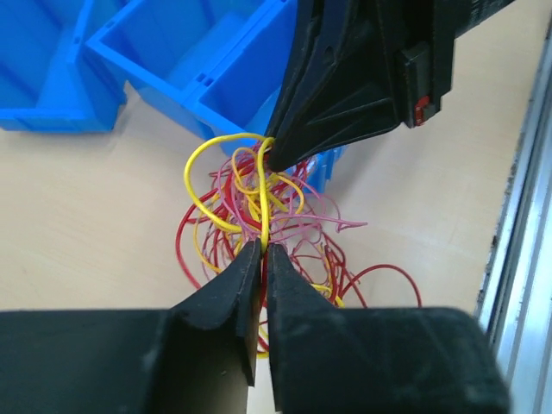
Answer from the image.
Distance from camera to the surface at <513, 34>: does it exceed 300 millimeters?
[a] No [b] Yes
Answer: b
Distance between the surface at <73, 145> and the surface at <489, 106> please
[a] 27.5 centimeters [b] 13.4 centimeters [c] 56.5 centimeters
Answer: c
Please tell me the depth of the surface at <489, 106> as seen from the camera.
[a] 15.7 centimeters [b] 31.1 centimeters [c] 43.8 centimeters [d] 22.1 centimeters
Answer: c
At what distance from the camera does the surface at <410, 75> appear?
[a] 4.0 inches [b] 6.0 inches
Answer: b
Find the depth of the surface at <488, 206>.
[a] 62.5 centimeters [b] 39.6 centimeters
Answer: b
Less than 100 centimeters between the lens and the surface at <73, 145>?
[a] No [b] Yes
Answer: b
